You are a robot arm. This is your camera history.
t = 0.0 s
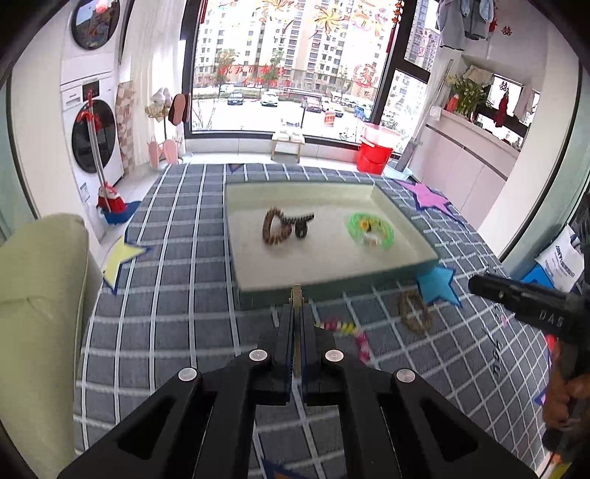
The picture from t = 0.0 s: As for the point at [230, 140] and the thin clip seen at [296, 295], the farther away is the point at [230, 140].
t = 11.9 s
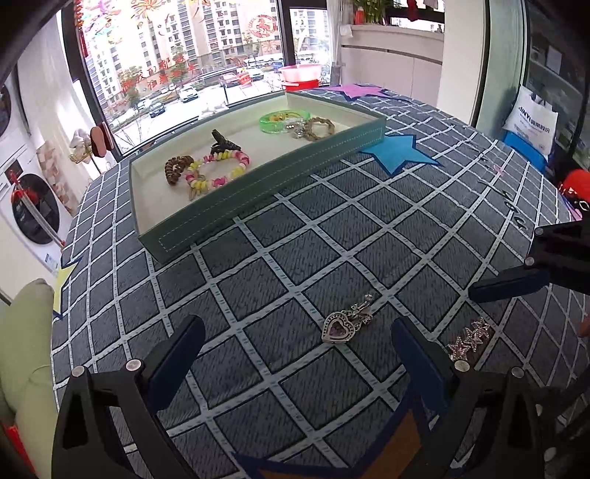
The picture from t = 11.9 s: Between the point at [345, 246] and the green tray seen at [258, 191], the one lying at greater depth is the green tray seen at [258, 191].
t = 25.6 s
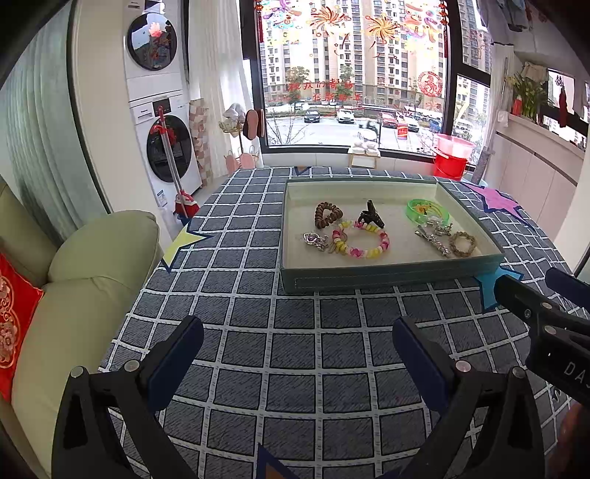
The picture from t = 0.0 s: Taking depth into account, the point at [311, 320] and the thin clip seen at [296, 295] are 0.032 m apart.
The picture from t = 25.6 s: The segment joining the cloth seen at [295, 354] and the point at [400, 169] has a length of 2.123 m.
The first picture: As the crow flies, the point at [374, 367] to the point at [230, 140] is 2.059 m.
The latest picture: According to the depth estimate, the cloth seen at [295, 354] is 0.179 m from the camera.
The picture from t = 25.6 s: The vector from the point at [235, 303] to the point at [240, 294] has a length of 0.012 m.
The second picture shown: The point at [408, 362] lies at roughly 0.083 m from the camera.
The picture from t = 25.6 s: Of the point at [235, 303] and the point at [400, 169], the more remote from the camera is the point at [400, 169].
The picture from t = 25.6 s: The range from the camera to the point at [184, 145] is 1.450 m.
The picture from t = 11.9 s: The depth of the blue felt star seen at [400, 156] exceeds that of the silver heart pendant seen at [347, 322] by 0.105 m.
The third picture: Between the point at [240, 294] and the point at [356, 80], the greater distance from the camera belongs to the point at [356, 80].
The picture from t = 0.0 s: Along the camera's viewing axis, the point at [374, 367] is 0.199 m out.
